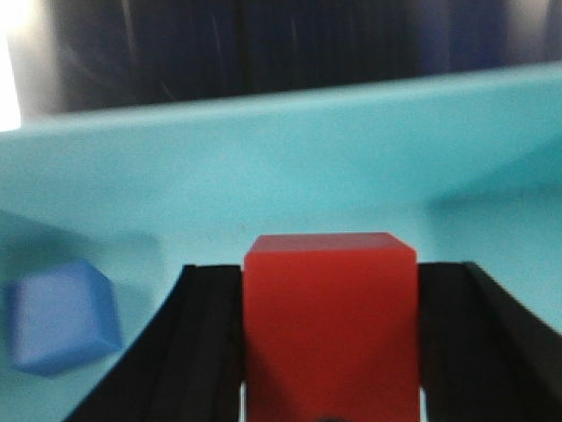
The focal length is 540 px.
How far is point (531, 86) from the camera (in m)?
0.22
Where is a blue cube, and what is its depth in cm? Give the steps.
Position in the image: (61, 317)
Endpoints: (48, 268), (73, 369)
Span in the image = √((73 − 48)² + (369 − 268)²) = 104 px
True span ≈ 4.8 cm
Distance = focal length × true span ÷ span in the image = 540 × 4.8 ÷ 104 = 24.9 cm
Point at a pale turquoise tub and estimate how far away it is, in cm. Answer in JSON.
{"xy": [305, 162], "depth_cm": 24.2}
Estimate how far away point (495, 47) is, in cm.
35.4
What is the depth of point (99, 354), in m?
0.25
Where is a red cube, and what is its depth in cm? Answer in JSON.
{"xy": [332, 331], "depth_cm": 10.2}
